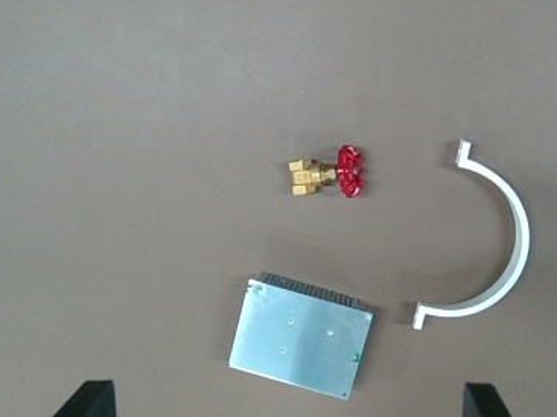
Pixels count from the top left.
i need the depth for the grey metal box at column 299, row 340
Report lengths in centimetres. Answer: around 61 centimetres
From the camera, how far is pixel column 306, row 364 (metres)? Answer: around 0.61 metres
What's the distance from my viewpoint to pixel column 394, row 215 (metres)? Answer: around 0.61 metres
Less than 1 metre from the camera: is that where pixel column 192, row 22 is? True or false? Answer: true
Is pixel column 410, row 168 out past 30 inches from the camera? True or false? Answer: false
